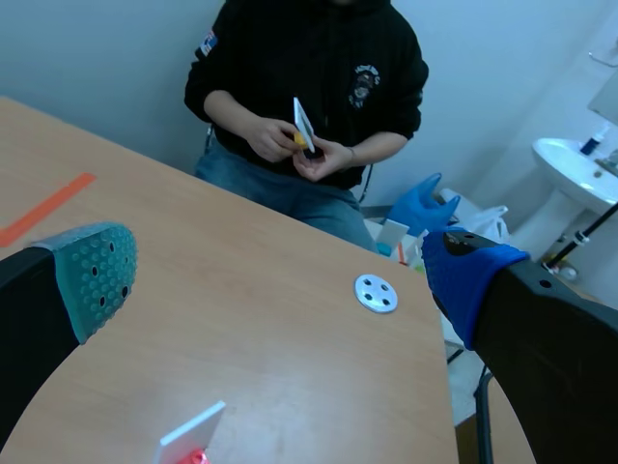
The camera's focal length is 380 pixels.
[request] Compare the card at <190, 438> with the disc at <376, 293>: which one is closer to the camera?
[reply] The card.
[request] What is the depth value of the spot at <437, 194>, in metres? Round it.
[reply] 2.09m.
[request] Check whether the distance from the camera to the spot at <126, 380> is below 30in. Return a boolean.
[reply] True
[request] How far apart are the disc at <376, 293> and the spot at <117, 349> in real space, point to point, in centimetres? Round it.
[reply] 37cm.
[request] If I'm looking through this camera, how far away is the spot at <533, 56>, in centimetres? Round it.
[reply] 173cm.
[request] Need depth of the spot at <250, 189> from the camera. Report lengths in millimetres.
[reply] 922mm.
